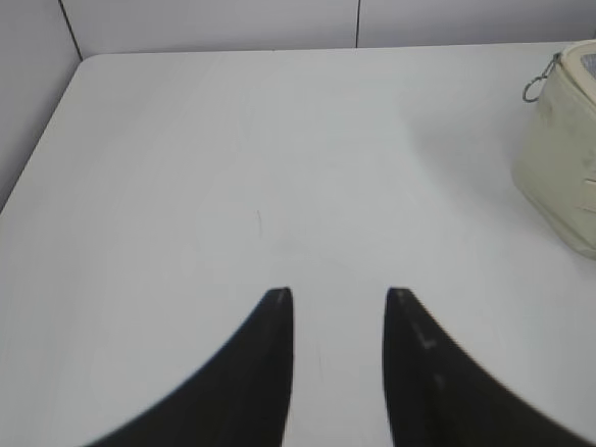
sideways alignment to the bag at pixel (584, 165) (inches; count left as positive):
-8.0
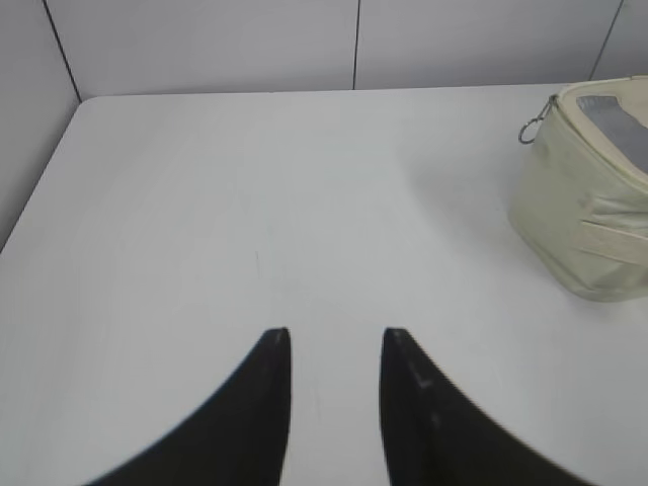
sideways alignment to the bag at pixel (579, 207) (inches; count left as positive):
-8.1
